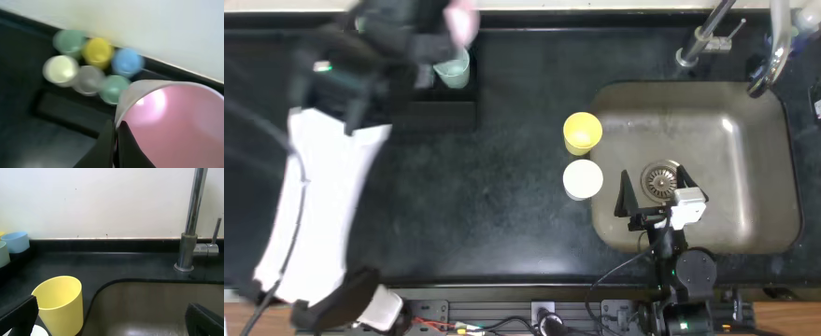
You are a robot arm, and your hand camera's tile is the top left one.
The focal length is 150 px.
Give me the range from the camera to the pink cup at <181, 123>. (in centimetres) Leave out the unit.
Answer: 13.7
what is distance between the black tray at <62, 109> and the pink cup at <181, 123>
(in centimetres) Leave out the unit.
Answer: 37.2
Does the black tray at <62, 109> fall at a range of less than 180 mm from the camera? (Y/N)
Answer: N
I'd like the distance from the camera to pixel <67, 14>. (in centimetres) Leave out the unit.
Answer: 39.6
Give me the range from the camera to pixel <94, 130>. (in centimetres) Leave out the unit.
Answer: 43.5
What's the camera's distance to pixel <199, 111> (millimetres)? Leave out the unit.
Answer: 120
